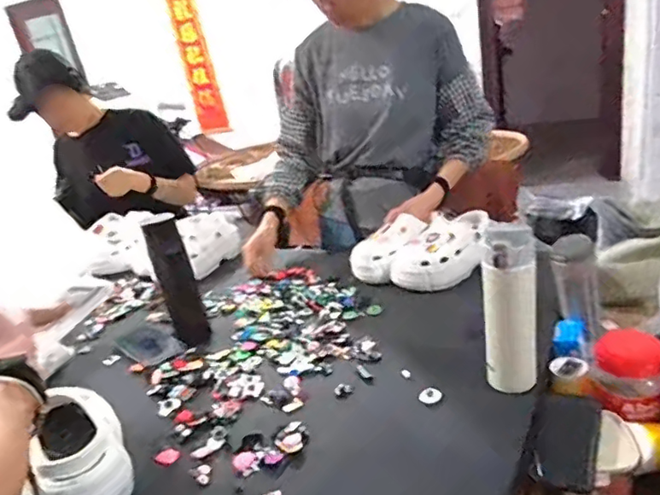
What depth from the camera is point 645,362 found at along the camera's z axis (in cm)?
69.6

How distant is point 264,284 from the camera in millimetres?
1188

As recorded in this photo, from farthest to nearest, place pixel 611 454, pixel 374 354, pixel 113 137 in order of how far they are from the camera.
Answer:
pixel 113 137
pixel 374 354
pixel 611 454

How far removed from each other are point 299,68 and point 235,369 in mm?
730

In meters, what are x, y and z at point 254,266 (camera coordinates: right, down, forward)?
(-0.166, 0.045, 1.238)

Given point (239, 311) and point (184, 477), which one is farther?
point (239, 311)

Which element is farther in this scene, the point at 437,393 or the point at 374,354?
the point at 374,354

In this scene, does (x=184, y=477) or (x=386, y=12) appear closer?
(x=184, y=477)

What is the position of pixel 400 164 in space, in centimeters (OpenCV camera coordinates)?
(16.1, -18.7, 125.7)

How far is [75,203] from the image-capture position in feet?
6.39

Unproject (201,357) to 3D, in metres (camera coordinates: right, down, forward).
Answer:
(-0.219, 0.189, 0.947)

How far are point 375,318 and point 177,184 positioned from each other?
108.4 centimetres

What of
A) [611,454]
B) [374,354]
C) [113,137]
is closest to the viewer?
[611,454]

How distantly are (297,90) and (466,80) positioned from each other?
39.0cm

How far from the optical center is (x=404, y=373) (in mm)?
793

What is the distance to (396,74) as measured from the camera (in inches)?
47.58

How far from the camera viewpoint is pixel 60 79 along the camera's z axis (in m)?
1.67

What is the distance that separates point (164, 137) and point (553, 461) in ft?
5.25

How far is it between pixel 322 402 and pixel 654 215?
101.6cm

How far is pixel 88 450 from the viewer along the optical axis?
65.7cm

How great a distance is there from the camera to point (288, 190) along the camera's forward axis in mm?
1361

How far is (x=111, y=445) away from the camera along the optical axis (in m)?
0.68

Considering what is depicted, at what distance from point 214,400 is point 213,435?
77mm
